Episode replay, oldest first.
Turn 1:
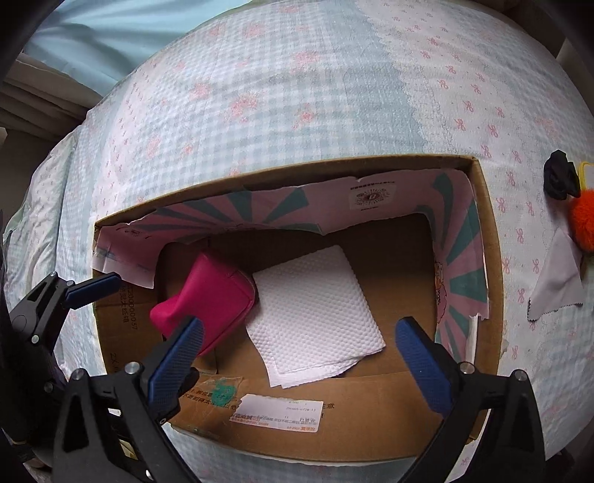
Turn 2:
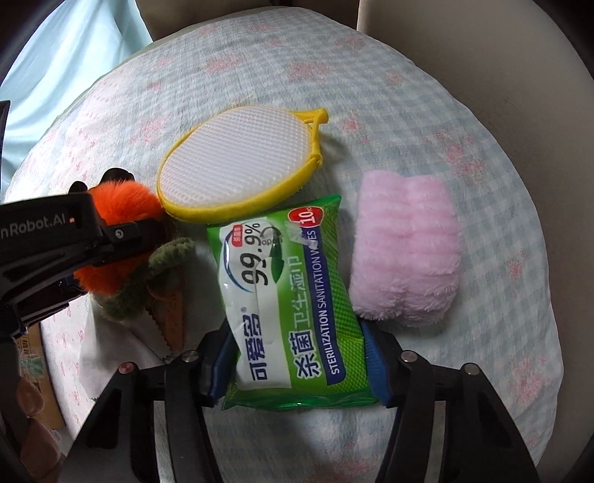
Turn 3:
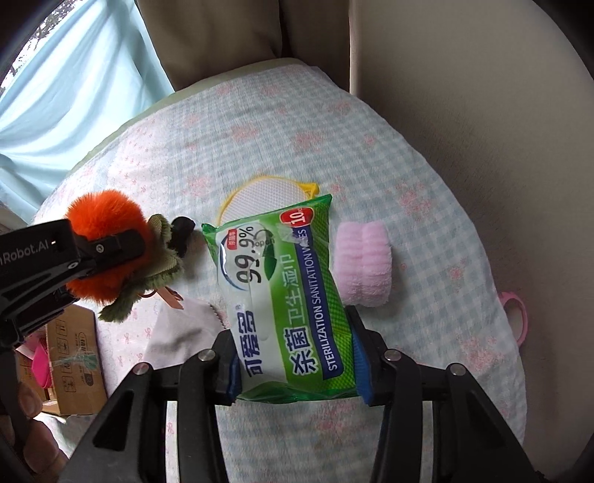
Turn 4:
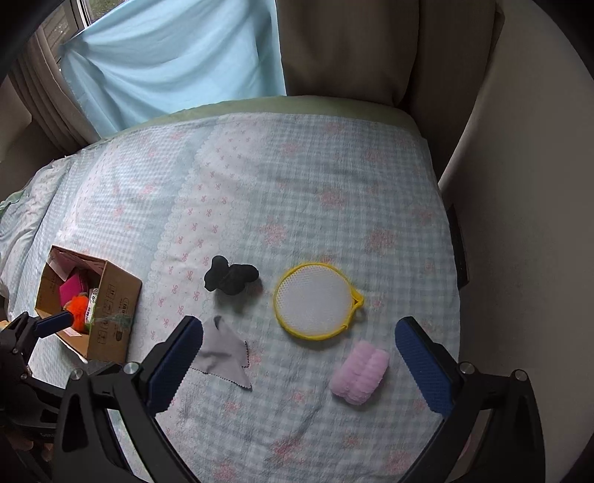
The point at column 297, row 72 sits 52.8 centimetres from the camera.
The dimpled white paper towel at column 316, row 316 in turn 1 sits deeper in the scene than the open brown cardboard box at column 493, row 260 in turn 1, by 10.9 centimetres.
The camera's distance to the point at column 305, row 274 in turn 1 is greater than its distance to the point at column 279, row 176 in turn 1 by 7.9 centimetres.
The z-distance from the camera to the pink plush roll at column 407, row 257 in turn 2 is 8.3 centimetres.
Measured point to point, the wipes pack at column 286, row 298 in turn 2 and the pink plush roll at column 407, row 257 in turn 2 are 5.0 centimetres apart.
